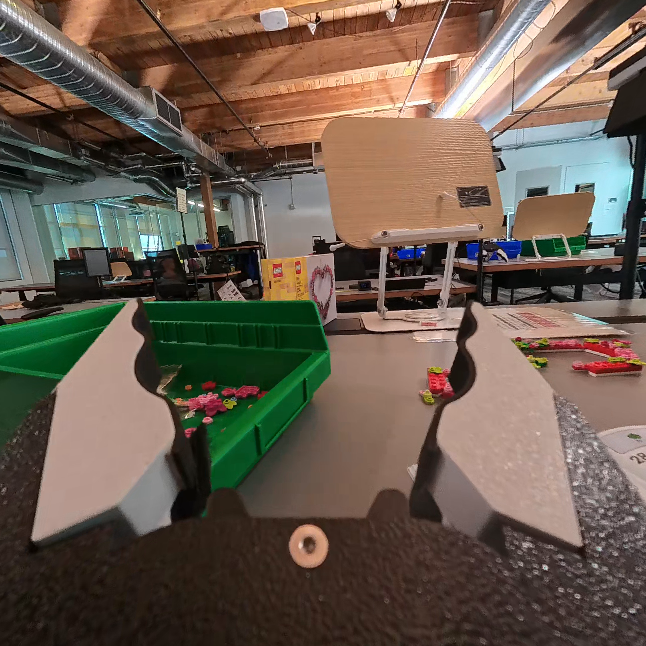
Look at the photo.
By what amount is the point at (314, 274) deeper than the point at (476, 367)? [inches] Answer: 19.8 inches.
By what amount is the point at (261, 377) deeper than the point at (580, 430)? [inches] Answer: 10.9 inches.
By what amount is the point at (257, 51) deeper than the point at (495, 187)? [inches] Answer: 133.6 inches.
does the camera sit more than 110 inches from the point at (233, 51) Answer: Yes.
